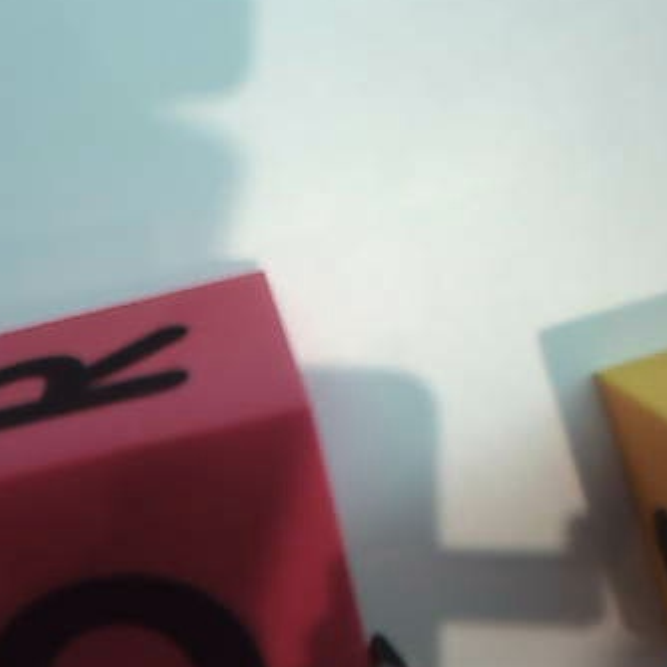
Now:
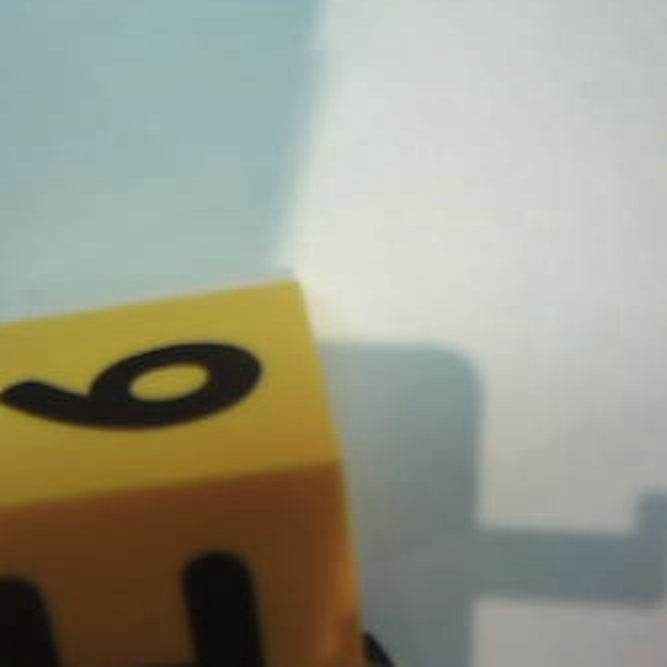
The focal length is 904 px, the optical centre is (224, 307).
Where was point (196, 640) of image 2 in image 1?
moved
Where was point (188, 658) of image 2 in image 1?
moved
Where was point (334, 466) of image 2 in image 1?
moved
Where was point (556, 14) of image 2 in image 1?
out of view
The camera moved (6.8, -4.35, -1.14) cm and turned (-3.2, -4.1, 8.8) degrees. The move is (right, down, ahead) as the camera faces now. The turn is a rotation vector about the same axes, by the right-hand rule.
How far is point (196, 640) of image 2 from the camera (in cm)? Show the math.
In image 1: it moved, so can't triangulate
Depth by eye: about 8.6 cm
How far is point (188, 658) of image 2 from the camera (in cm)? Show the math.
In image 1: it moved, so can't triangulate
Depth by eye: about 8.6 cm
